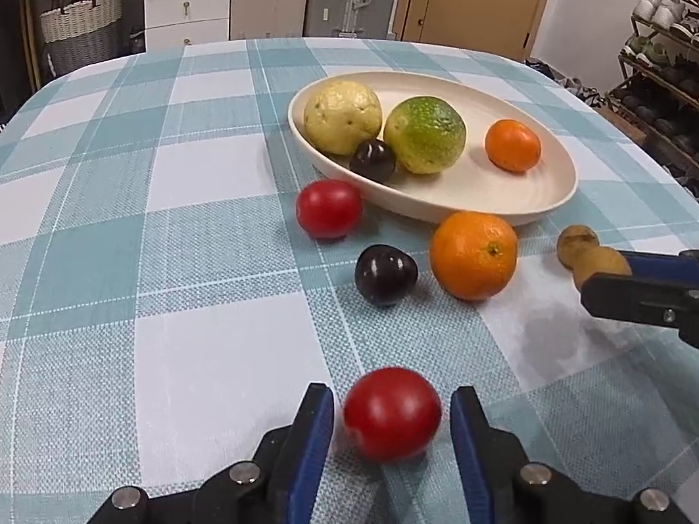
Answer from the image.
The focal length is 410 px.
In image pixel coordinates, with x growing rightward, does the brown fruit at (577, 240) have a larger x value than the pale yellow fruit at (343, 112)?
yes
Suppose this photo were printed on window glass so it reads correctly from indoors. Seen from outdoors, is the brown fruit at (577, 240) to the left or right of the red tomato at (390, 412)?
left
Suppose the image is mirrored top-to-bottom; is the brown fruit at (577, 240) then positioned lower in it than the pale yellow fruit at (343, 112)?
no
